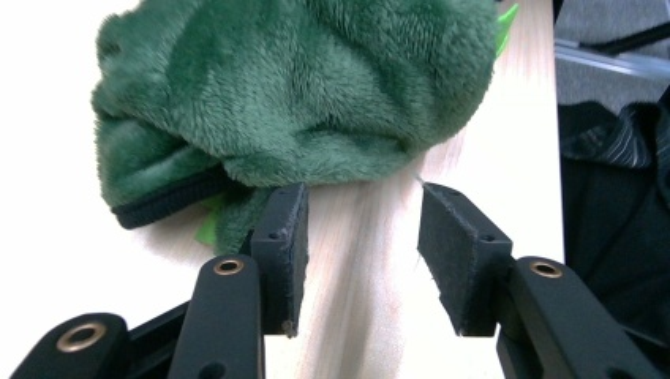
<question>Which is closer to the camera if you compare the surface at (x=451, y=354) and the surface at (x=482, y=302)?</question>
<answer>The surface at (x=482, y=302).</answer>
<question>Now determine: the surface at (x=545, y=65) or the surface at (x=139, y=127), which is farther from the camera?</question>
<answer>The surface at (x=545, y=65).</answer>
<question>When you look at this photo, can you tell me which of the two, the surface at (x=585, y=117) or the surface at (x=154, y=199), is positioned farther away from the camera that took it?</question>
<answer>The surface at (x=585, y=117).</answer>
<question>what's the real distance the surface at (x=234, y=158) to the surface at (x=451, y=354)</question>
<answer>10.9 cm.</answer>
